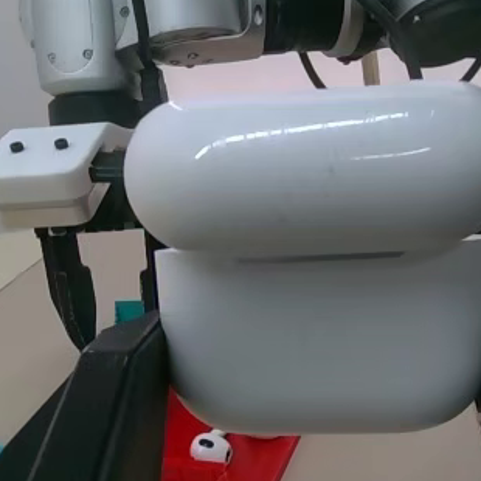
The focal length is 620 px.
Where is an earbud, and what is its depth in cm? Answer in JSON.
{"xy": [210, 447], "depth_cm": 24.9}
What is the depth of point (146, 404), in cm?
8.3
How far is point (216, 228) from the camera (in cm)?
7.5
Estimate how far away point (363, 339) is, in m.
0.09
